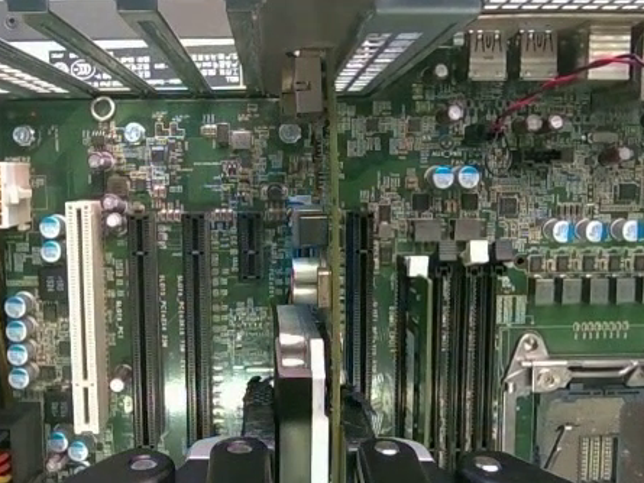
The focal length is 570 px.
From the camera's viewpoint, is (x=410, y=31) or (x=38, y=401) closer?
(x=410, y=31)

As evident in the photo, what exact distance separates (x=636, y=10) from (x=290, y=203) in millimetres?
128

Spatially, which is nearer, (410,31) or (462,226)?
(410,31)

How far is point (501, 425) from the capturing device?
0.231 metres

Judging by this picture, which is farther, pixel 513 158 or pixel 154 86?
pixel 513 158

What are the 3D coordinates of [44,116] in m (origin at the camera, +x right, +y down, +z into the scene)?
(-0.104, -0.047, 0.204)

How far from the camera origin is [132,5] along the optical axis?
0.103 m

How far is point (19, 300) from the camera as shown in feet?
0.666

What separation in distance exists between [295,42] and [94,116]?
11.0 cm

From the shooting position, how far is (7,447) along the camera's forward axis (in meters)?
0.194

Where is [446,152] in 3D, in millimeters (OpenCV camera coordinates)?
(47, -34, 219)

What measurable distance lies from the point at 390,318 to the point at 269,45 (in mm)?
126

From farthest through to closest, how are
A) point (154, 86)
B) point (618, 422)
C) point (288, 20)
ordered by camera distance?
point (618, 422) → point (154, 86) → point (288, 20)

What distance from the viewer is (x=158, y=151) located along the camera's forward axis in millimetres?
210

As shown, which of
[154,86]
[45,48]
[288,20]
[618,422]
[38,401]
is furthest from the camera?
[618,422]

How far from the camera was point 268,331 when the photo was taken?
22.0cm

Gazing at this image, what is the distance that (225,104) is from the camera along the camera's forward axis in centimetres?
21.0

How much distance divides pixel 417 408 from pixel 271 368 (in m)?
0.059

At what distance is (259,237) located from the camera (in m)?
0.213

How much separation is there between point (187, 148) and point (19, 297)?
84 mm

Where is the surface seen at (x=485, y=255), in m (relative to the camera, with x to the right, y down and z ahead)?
(0.057, 0.005, 0.206)

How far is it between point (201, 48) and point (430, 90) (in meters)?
0.102

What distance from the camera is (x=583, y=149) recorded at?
0.734ft
